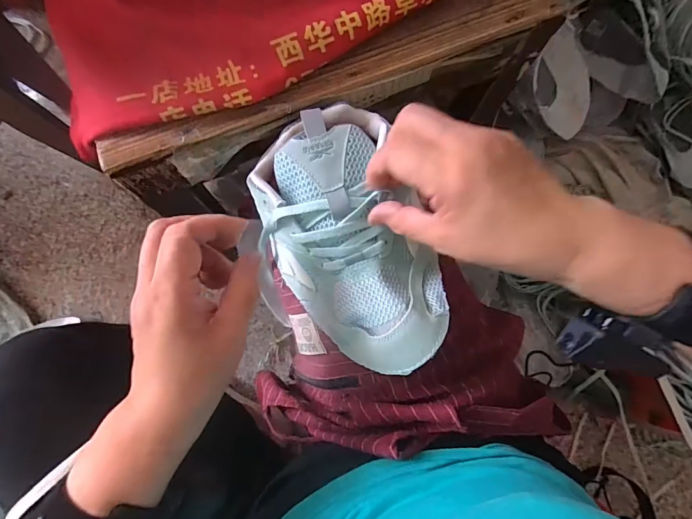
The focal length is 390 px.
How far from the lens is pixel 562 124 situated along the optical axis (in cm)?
67.4

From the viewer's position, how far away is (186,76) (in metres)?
0.317

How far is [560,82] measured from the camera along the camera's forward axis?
0.665m

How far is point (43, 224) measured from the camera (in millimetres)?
765

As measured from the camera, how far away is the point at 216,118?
31.6 cm

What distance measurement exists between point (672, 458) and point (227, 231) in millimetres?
918

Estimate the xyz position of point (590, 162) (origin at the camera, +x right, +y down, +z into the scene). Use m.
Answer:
(0.452, -0.179, 0.728)

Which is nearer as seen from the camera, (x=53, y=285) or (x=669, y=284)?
(x=669, y=284)

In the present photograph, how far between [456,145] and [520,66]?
27.4cm

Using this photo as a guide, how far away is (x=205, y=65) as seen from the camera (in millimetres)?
319

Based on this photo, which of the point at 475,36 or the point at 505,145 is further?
the point at 475,36

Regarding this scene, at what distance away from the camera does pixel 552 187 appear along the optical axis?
23.1cm

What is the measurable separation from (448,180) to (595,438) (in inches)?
29.64

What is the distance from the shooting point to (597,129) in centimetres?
78.7

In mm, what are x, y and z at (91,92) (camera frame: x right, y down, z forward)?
(-204, -133, 316)

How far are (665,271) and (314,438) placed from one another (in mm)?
292

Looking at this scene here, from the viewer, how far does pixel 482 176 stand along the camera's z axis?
0.713 ft

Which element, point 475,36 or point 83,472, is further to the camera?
point 475,36

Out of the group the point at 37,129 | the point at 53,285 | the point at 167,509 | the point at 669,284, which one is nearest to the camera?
the point at 669,284

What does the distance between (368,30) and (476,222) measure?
0.197 metres

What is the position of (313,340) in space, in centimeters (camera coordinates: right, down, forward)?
(-2.9, 7.3, 35.3)

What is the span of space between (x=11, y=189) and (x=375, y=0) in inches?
32.15

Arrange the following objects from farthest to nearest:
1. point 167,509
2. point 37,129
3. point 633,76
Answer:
point 633,76 > point 37,129 > point 167,509
